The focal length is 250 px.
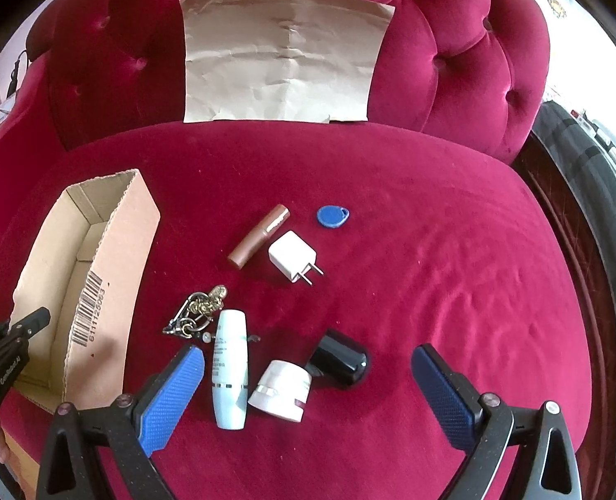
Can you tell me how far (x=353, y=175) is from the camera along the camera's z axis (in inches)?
11.70

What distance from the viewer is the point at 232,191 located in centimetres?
27.0

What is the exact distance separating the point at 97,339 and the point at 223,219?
0.17 m

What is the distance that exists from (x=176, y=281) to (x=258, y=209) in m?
0.11

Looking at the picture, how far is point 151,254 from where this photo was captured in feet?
0.73

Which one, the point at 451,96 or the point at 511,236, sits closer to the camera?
the point at 511,236

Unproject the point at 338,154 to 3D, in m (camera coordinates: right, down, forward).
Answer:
(0.040, -0.127, 0.319)

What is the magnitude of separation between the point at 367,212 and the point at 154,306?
0.23 metres

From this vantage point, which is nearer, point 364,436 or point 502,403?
point 502,403

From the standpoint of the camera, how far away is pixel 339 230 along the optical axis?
0.25 meters

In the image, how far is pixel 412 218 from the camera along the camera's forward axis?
26.9 cm

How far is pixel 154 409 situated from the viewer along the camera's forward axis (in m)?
0.06

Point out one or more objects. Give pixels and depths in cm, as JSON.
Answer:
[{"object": "white charger plug", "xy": [293, 257], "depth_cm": 20.6}, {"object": "brown lipstick", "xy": [258, 236], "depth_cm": 22.4}, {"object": "white jar", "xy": [281, 389], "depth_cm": 14.4}, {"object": "pale blue tube", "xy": [229, 370], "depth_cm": 15.4}, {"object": "black cap", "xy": [340, 356], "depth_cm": 15.7}, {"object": "blue key fob", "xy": [333, 216], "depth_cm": 25.4}]

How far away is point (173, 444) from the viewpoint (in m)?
0.13

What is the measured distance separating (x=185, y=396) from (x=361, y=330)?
0.15 metres

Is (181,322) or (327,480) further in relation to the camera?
(181,322)

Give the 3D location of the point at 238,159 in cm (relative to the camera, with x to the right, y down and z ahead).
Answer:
(-8.8, -11.7, 30.3)

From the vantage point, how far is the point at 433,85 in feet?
1.12
